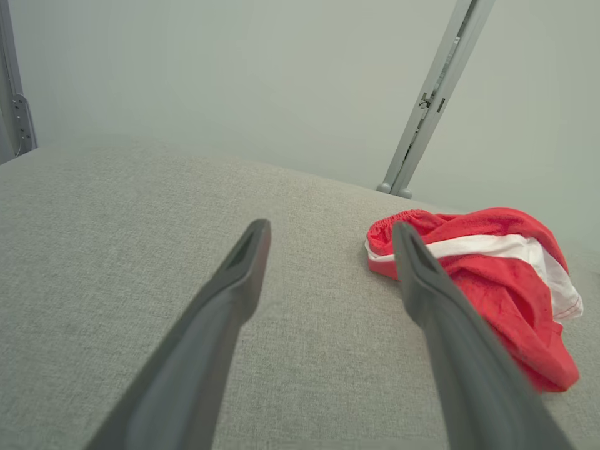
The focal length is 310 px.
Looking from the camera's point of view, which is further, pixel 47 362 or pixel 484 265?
pixel 484 265

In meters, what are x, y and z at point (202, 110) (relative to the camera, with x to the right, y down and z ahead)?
(-0.248, -0.293, 0.782)

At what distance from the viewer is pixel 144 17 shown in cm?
67.3

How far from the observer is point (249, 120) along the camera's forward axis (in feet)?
2.589

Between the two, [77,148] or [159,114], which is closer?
[77,148]

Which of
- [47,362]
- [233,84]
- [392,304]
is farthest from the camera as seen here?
[233,84]

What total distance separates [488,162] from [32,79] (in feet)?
3.952

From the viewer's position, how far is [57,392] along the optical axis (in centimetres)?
18.3

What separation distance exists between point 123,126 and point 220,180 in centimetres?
58.3

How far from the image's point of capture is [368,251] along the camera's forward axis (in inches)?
12.25

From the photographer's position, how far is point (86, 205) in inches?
12.20

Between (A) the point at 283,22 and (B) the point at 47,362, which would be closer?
(B) the point at 47,362

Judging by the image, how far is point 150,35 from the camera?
2.273 ft

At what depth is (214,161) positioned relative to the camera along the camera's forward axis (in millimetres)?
451

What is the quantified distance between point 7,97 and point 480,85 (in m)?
1.150

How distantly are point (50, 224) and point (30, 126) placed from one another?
2.500 feet

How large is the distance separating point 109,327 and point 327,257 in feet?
0.635

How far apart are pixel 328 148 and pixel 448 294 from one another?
778 millimetres

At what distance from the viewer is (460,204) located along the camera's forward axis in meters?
0.866

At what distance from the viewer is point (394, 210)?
1.461 ft

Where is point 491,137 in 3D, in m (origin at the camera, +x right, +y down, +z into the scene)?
(0.510, -0.232, 0.765)

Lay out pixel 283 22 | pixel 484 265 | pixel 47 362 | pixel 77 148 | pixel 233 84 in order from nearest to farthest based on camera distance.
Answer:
pixel 47 362 < pixel 484 265 < pixel 77 148 < pixel 283 22 < pixel 233 84

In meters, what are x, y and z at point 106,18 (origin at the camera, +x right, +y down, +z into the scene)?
(-0.434, -0.464, 0.677)
